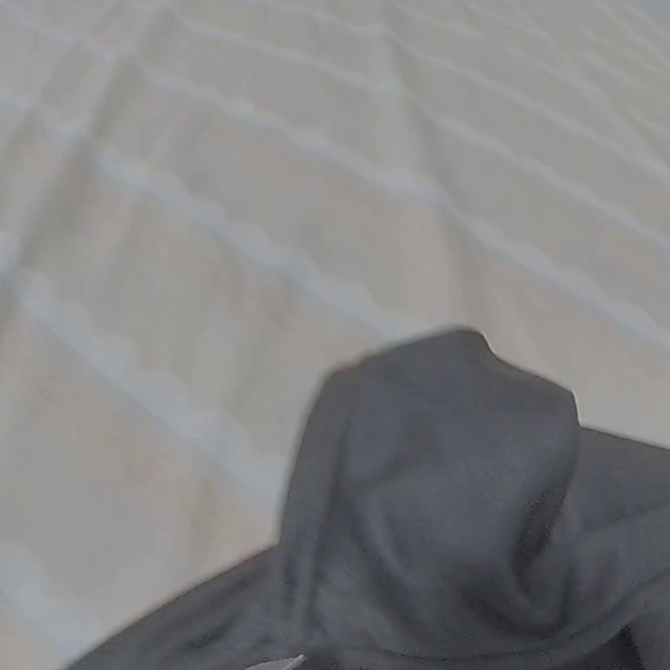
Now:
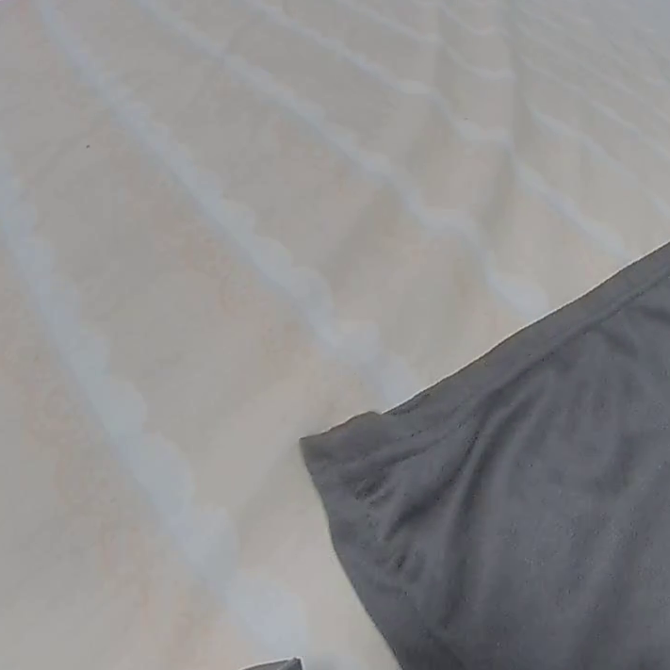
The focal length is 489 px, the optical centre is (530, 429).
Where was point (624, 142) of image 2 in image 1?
[227, 154]
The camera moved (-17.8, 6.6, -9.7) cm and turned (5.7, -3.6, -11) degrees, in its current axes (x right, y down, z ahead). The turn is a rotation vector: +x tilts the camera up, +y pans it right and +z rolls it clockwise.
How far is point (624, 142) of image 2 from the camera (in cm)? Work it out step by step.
In image 1: (227, 154)
Lens distortion: too large to triangulate
Depth by eye ≈ 31.8 cm
